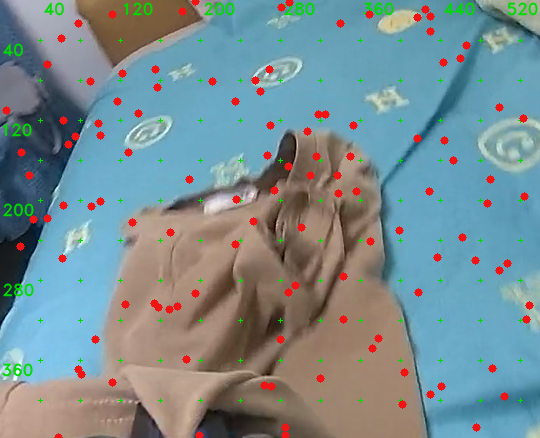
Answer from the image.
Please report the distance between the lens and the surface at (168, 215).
52.3 cm
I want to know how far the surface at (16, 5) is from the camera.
130.4 cm
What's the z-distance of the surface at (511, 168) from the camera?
51.7 cm
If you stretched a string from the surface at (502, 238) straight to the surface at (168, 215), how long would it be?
29.0 cm
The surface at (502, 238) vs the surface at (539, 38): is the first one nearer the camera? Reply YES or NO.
YES
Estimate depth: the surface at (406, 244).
47.4 cm
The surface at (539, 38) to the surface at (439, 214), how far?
31.9 cm
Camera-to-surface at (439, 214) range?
49.1 cm
